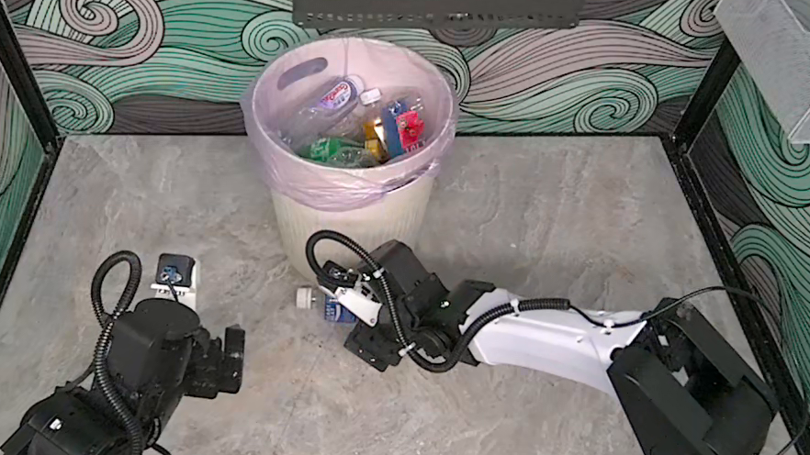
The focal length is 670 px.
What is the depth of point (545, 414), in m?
0.902
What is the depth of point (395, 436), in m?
0.882
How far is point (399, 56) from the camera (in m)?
0.939
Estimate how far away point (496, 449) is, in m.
0.873
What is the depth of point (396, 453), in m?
0.868
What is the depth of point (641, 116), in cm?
125.3
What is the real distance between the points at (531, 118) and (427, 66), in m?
0.408
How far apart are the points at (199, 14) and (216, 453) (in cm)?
67.2
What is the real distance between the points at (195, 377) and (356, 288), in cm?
22.7
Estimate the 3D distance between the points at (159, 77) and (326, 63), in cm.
36.0
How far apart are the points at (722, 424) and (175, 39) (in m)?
0.938
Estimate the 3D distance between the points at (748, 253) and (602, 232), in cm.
24.2
